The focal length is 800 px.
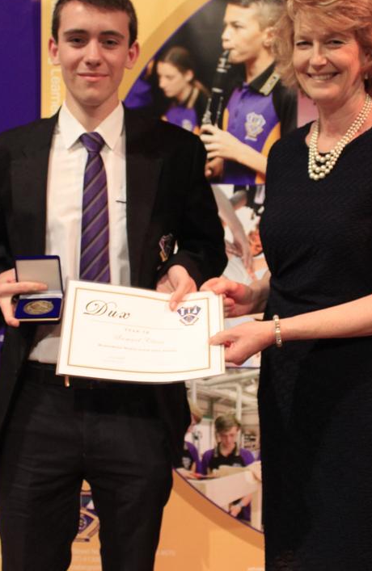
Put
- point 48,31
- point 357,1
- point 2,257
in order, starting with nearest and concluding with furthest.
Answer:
point 357,1, point 2,257, point 48,31

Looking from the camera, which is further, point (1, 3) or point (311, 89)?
point (1, 3)

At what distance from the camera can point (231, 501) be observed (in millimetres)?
2984

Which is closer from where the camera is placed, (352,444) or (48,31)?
(352,444)

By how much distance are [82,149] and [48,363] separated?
525mm

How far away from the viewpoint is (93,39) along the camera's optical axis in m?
1.85

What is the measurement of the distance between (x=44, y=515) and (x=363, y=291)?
925 mm

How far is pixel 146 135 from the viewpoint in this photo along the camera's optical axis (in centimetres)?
201

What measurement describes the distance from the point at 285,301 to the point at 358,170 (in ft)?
1.10

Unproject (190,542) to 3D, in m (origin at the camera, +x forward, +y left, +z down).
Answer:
(3.02, -0.02, 0.96)

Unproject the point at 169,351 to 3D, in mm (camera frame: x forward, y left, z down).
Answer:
(1733, 36, 143)

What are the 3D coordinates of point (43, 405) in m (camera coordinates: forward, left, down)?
(1.90, 0.34, 0.28)

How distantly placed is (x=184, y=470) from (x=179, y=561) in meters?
0.35

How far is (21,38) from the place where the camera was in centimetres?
280

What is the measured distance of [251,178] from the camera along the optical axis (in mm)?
2820

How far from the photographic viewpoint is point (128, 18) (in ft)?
6.31

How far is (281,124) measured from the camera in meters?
2.77

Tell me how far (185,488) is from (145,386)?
3.89 feet

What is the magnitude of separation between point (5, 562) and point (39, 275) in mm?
740

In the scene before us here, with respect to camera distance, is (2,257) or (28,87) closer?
(2,257)

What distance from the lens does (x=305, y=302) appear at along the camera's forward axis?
1.74m

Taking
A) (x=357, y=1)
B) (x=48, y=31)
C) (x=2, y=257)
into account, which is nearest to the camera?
(x=357, y=1)

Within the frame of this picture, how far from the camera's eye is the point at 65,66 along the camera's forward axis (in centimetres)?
187
